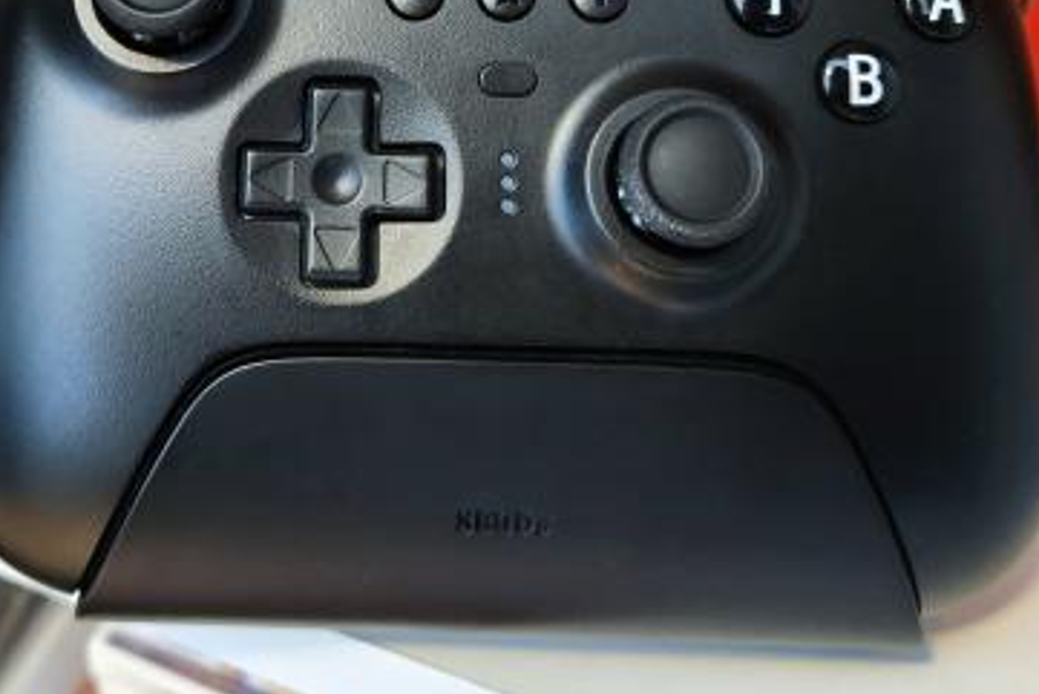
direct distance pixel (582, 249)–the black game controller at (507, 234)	1.0 centimetres
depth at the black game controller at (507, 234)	26.3 centimetres
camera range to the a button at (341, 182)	26.4 centimetres
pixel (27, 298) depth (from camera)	26.6 centimetres
